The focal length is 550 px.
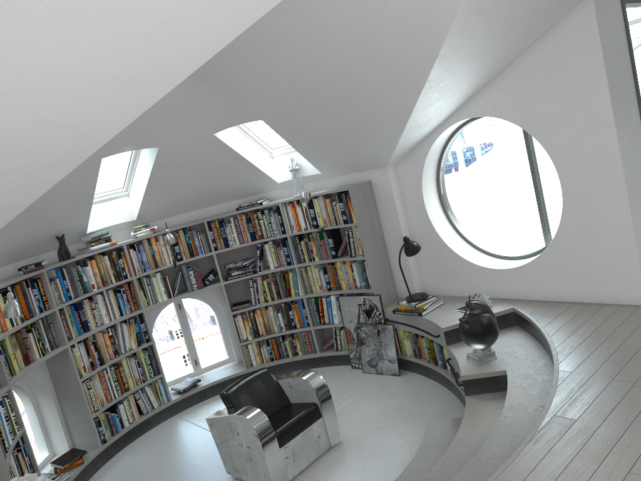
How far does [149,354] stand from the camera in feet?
20.4

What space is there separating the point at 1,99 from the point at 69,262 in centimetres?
398

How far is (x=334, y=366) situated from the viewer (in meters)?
6.57

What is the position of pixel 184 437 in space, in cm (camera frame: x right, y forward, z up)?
(-140, 571, -220)

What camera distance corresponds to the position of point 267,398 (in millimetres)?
4909

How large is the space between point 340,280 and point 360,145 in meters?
1.71

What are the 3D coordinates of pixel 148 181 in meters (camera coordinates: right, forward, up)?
(-1.82, 5.86, 0.44)

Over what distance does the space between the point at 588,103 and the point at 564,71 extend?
1.03 ft

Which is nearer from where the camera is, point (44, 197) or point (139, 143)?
point (44, 197)

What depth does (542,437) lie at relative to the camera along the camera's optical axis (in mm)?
3062

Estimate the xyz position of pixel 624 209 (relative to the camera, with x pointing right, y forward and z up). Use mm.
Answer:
(2381, 4346, 112)

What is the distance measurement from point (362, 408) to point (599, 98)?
345cm

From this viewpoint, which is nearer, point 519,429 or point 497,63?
point 519,429

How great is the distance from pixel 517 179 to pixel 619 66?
2060 cm

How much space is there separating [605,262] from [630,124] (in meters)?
1.12

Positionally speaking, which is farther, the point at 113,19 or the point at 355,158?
the point at 355,158

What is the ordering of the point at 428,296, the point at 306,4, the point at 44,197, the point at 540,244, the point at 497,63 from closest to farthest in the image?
1. the point at 306,4
2. the point at 497,63
3. the point at 44,197
4. the point at 428,296
5. the point at 540,244

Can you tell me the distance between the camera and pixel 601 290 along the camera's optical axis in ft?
15.3

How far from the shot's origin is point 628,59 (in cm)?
447

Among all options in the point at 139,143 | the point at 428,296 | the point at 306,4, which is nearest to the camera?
the point at 306,4

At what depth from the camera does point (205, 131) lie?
547 cm

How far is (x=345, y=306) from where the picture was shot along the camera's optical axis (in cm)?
628

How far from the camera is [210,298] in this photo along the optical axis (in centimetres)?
687
